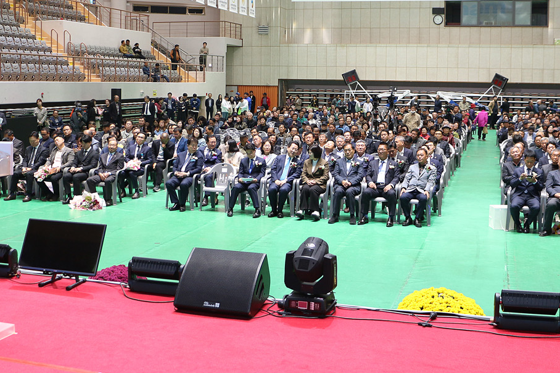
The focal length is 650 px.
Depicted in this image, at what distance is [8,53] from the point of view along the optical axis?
19.0 metres

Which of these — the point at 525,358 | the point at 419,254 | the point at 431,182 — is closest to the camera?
the point at 525,358

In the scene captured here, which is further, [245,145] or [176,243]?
[245,145]

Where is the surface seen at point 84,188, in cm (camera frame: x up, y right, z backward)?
(-4, -354, -1162)

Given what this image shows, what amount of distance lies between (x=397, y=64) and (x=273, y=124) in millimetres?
13764

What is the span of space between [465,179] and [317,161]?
221 inches

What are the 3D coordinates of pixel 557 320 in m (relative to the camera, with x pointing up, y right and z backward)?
(-0.97, 2.00, -4.81)

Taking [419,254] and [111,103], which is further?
[111,103]

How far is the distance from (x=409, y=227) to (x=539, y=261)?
2307 millimetres

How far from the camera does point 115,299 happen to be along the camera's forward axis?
17.5ft

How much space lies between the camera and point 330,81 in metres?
32.8

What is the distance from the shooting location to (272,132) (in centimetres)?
1462

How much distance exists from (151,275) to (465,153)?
54.6 ft

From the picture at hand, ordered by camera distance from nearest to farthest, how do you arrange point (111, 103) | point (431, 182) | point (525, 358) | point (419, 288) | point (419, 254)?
1. point (525, 358)
2. point (419, 288)
3. point (419, 254)
4. point (431, 182)
5. point (111, 103)

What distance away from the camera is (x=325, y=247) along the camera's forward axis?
5100mm

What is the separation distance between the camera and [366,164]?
10.6 meters

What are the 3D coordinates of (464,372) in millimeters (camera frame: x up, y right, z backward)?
(-1126, 1116, -4037)

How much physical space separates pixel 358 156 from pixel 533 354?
676cm

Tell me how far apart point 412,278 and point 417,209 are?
3175 mm

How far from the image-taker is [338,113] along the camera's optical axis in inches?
982

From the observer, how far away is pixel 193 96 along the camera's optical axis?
88.1ft

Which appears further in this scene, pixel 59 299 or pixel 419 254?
pixel 419 254

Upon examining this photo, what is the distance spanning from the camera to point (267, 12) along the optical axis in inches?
1266
